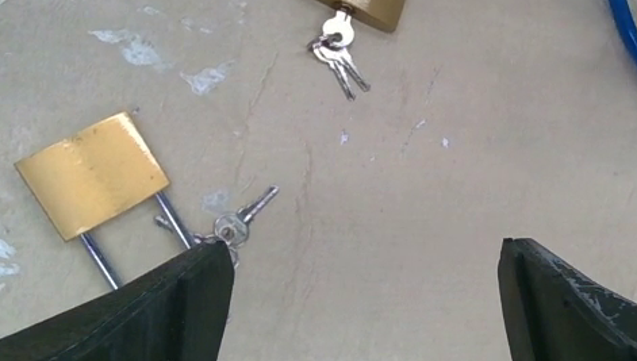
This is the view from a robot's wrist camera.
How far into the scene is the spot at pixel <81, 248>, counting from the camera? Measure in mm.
317 millimeters
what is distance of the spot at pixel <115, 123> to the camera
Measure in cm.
30.8 centimeters
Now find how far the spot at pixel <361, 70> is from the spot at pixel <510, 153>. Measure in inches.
4.8 inches
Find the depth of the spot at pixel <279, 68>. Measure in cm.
34.7 centimeters
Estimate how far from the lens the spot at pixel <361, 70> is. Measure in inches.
14.3 inches
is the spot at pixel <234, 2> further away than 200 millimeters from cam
yes
